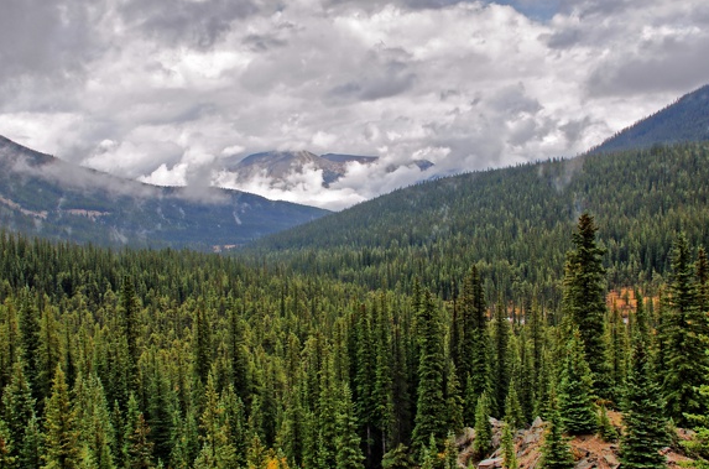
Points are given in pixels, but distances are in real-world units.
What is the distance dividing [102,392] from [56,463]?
34.9 meters

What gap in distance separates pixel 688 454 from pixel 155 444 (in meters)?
62.3

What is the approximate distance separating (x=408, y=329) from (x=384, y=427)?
1416 cm

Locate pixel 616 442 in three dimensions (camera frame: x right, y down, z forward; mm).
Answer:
(14572, 11599, 32096)

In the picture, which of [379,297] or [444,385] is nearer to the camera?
[444,385]

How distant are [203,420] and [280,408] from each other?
10.8 meters

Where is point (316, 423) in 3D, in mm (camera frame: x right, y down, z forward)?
(-4292, 21327, 64316)

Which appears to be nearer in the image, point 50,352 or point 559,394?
point 559,394

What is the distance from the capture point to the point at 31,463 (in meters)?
55.3

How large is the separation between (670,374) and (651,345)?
1138 cm

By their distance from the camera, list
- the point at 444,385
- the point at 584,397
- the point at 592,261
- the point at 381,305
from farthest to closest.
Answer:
the point at 381,305 → the point at 444,385 → the point at 592,261 → the point at 584,397

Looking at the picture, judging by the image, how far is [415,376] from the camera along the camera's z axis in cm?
6888

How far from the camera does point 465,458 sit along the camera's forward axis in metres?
48.8

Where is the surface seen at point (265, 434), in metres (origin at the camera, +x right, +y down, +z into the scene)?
(-11.63, 26.30, 74.75)

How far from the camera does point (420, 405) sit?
5806cm

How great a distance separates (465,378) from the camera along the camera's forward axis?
6390 centimetres

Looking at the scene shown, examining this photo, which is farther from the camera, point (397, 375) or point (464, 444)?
point (397, 375)

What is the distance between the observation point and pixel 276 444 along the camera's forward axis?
64.8 m

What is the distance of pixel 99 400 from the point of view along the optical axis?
66833 millimetres

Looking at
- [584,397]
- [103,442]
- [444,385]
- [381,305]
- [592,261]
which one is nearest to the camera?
[584,397]

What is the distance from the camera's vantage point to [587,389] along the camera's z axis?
3440cm

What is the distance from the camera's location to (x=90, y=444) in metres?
53.4

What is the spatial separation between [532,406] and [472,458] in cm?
1822
